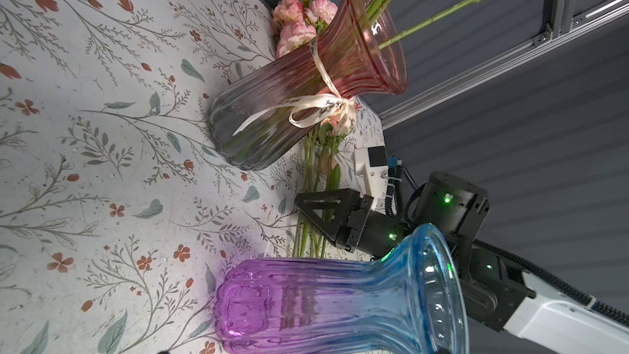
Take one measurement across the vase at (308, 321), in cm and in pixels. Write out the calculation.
Actual size: about 21.9 cm
Edges: (220, 339), (461, 291)
Apparent size = sqrt((461 - 220)^2 + (339 - 291)^2) = 246 px
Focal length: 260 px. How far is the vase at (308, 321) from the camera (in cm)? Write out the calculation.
Distance = focal length * actual size / apparent size = 260 * 21.9 / 246 = 23.1 cm
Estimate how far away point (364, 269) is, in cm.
19.4
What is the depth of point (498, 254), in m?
0.340
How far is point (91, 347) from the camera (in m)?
0.200
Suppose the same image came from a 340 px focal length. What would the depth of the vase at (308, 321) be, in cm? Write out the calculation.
Distance = focal length * actual size / apparent size = 340 * 21.9 / 246 = 30.3 cm
